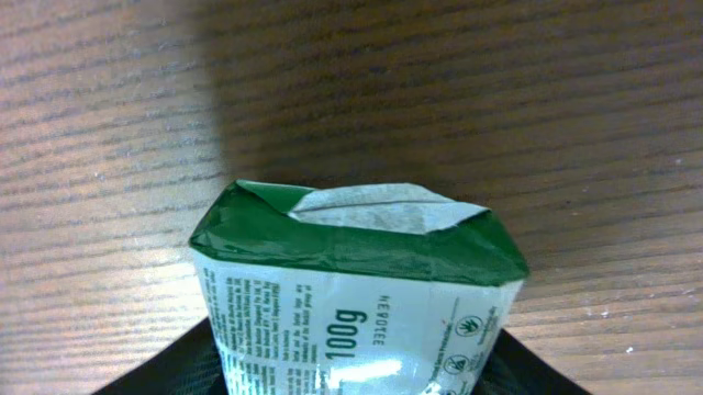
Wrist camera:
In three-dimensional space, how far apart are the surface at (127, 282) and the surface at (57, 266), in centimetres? Around 1.8 cm, point to point.
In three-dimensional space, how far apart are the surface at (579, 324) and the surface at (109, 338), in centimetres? Around 13.5 cm, point to point.
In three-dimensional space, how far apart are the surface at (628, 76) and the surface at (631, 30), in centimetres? Around 0.8 cm, point to point.
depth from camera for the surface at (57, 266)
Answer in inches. It's 3.6 in away.
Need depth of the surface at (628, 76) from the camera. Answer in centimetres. It's 6.4 cm away.
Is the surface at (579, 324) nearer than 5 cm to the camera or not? no
